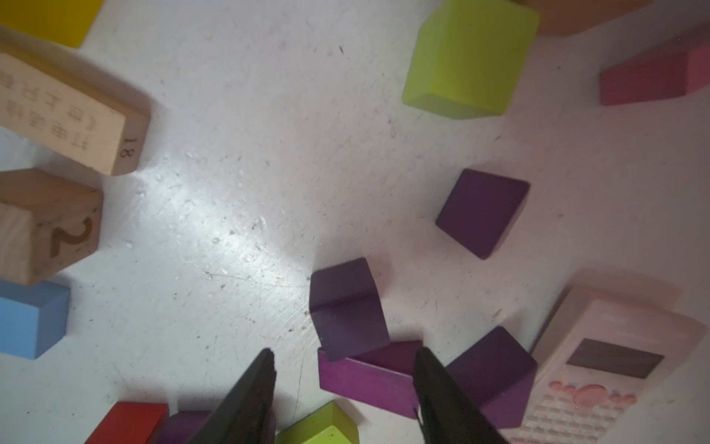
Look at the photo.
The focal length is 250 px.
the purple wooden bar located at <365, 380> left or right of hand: right
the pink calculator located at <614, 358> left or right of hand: right
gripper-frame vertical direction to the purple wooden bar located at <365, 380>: down
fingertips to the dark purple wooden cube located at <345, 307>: right by 0.0 inches, up by 0.4 inches and forward by 0.7 inches
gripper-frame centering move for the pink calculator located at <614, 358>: right by 6.4 inches and down by 1.8 inches
